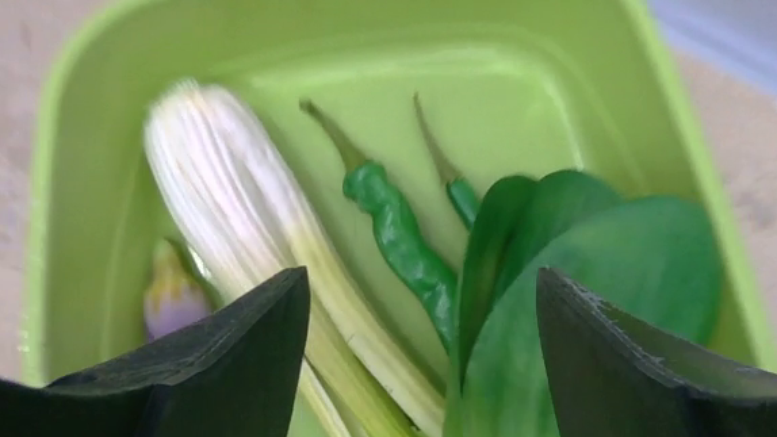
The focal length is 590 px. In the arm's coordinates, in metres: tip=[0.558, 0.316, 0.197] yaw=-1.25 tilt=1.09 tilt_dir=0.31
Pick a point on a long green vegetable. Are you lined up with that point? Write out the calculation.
Long green vegetable: pixel (417, 265)
Spot straight below the gripper: (411, 317)
Error right in the image ≈ 0.003 m
Error up in the image ≈ 0.023 m
Image right, in the arm's axes = (cos(yaw), sin(yaw)) = (cos(-1.25), sin(-1.25)) = (0.315, -0.949)
Image up, in the arm's axes = (-sin(yaw), cos(yaw)) = (0.949, 0.315)
Move = error right × image right + error up × image up = 0.003 × (0.315, -0.949) + 0.023 × (0.949, 0.315) = (0.023, 0.004) m
Goal = tip + move = (0.558, 0.316) + (0.023, 0.004) = (0.581, 0.320) m
Length of the move = √(0.023² + 0.004²) = 0.023 m
Lined up (within 0.02 m)? 0.023 ≥ 0.02, so no
